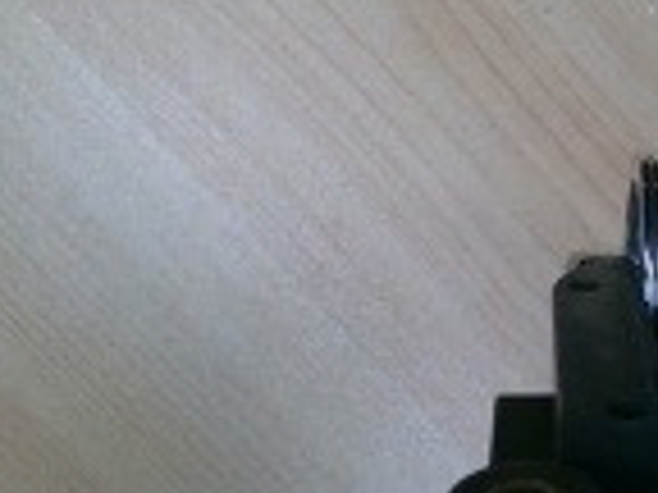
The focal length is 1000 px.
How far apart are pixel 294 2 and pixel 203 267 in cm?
5.4

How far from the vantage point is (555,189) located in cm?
18.4

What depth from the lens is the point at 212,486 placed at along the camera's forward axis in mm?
207

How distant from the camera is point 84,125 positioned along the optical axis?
0.700 feet

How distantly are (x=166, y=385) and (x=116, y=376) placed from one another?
0.42 inches

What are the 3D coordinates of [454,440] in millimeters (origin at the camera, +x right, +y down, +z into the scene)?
(24, 38, 191)

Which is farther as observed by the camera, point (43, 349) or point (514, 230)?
point (43, 349)

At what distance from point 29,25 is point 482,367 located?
112mm

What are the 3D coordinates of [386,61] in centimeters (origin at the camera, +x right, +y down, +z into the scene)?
(1.2, -3.5, 19.4)

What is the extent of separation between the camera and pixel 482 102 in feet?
0.616

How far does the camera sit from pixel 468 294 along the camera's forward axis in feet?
0.622

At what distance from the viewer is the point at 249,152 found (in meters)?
0.203

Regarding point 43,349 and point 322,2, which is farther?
point 43,349

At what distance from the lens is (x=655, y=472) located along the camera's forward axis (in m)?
0.075

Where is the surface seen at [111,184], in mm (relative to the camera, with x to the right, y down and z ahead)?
(-41, -12, 212)

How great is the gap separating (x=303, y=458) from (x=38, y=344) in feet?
0.193

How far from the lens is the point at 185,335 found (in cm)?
20.8

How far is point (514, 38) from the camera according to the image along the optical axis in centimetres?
18.6

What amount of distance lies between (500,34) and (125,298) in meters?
0.091

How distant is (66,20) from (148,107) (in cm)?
2.4
